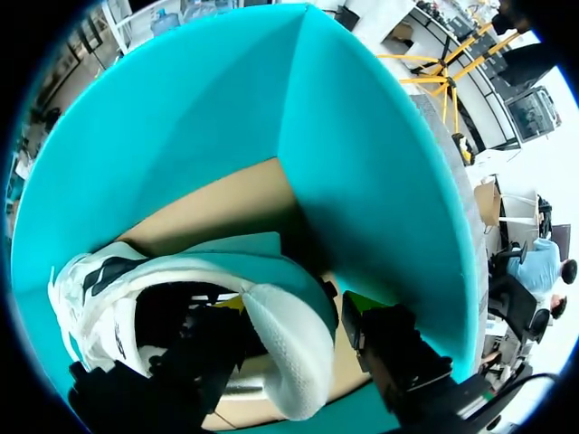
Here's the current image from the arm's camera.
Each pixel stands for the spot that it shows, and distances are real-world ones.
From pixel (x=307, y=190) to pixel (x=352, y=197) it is 5.4 cm.
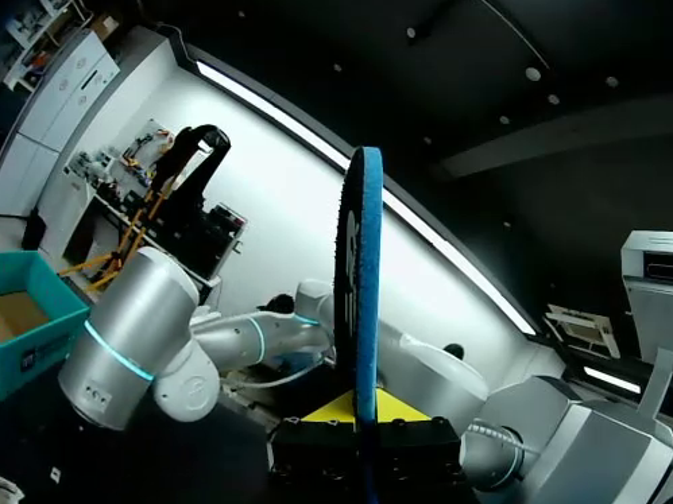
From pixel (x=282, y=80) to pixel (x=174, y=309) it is 314.5 cm.
